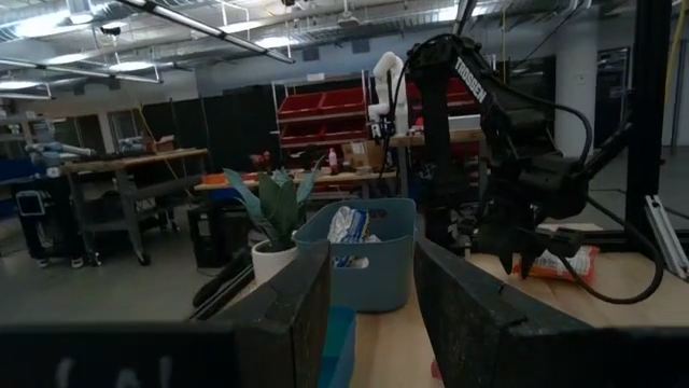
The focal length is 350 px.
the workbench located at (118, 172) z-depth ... 3450 mm
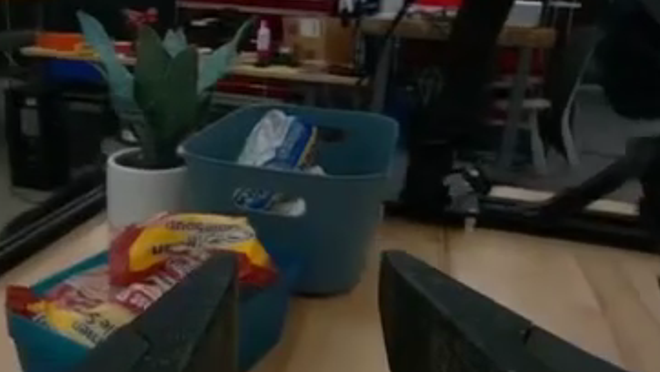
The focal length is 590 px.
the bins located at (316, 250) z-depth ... 510 mm
